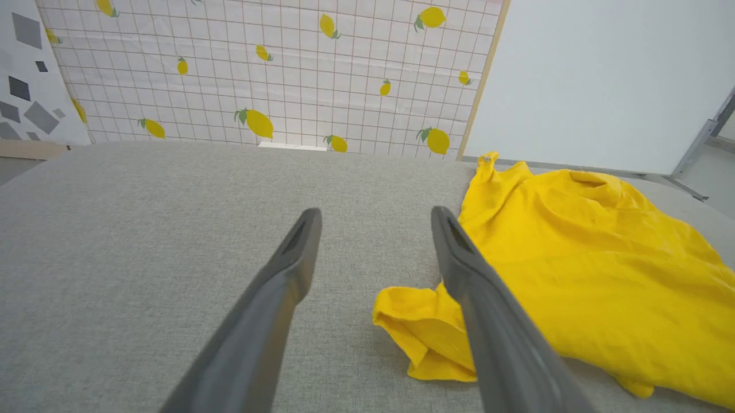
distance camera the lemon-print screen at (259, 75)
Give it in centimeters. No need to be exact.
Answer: approximately 81 cm
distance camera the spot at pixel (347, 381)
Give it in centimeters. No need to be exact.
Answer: approximately 16 cm
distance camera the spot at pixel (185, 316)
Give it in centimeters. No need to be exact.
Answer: approximately 18 cm
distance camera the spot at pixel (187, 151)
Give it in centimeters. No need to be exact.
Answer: approximately 39 cm
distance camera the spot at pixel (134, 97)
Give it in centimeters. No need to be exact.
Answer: approximately 82 cm
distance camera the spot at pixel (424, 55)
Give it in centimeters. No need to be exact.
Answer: approximately 80 cm
